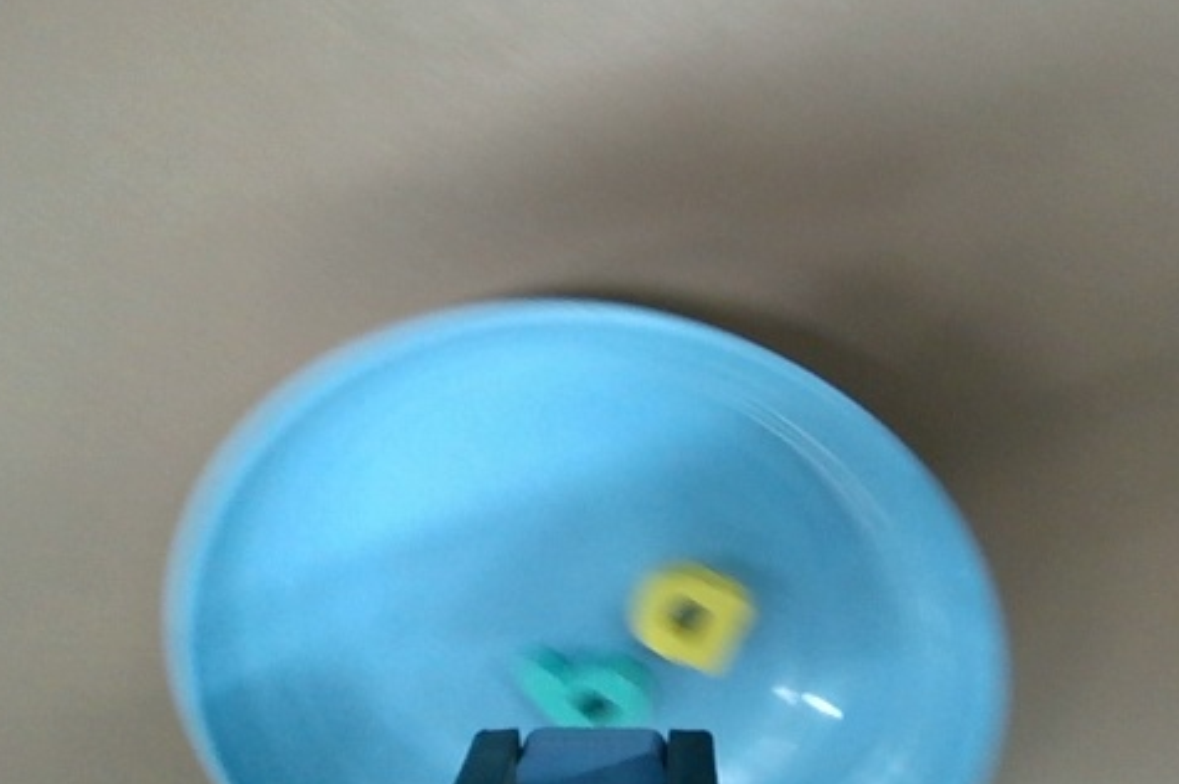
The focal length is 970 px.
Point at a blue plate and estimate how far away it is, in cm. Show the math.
Location: (452, 499)
Edges: (167, 591), (994, 595)
Size in pixels = √((994 − 167)² + (595 − 591)²) = 827 px
Actual size ≈ 18.8 cm
Distance from the camera = focal length × actual size ÷ size in pixels = 970 × 18.8 ÷ 827 = 22.1 cm
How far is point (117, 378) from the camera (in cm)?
23.2
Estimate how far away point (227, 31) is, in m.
0.201
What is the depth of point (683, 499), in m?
0.226
